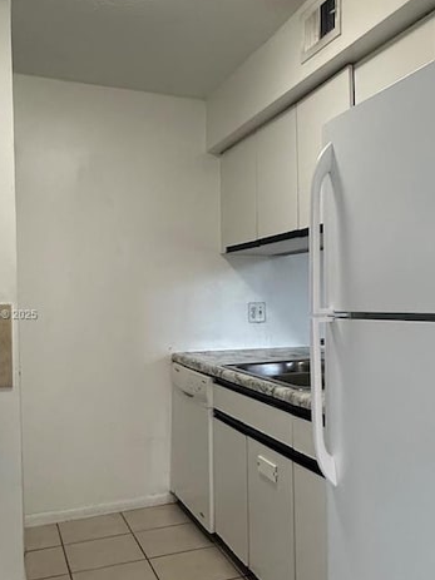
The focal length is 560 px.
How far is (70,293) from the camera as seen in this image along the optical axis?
311 centimetres

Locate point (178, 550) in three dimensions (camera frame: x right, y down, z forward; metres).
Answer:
(-0.18, 1.23, 2.63)

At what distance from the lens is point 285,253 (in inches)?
130

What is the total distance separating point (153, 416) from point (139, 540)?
26.9 inches

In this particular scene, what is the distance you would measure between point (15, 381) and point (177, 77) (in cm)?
176

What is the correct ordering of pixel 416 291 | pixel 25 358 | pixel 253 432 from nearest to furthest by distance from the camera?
pixel 416 291, pixel 253 432, pixel 25 358

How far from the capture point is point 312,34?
217 centimetres

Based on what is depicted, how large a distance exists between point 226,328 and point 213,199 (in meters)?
0.77

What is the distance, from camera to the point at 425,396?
997 mm

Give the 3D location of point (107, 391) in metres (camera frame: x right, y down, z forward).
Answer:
(-0.59, 0.56, 3.14)

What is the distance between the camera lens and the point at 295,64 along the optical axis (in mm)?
2314

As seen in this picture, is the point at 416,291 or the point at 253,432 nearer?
the point at 416,291

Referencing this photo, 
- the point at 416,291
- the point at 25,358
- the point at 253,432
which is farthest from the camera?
the point at 25,358

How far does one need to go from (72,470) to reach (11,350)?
1060 mm

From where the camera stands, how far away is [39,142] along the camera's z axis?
3076 mm

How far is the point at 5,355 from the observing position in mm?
2284

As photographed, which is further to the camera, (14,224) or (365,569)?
(14,224)

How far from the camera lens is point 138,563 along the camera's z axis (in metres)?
2.52

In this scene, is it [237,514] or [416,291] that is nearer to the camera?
[416,291]

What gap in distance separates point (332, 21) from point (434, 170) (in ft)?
4.22

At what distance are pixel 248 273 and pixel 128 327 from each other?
78 cm

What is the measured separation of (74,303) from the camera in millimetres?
3116

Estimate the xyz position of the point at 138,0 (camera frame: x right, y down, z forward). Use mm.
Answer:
(-298, -1121, 2286)
